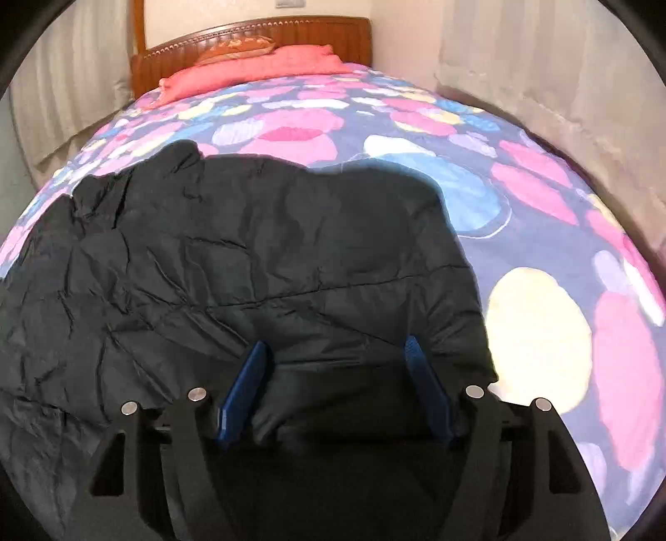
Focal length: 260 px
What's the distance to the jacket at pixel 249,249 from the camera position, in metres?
0.13 m
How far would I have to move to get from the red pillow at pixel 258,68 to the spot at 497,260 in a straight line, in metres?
1.14 m
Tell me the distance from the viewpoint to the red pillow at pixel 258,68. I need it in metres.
0.75 m
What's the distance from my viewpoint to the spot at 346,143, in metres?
0.27 m
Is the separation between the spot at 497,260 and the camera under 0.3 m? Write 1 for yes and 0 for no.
1
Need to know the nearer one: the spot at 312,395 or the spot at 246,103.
the spot at 312,395
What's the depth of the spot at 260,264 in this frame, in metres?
0.12 m
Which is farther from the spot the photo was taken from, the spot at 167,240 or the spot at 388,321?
the spot at 167,240
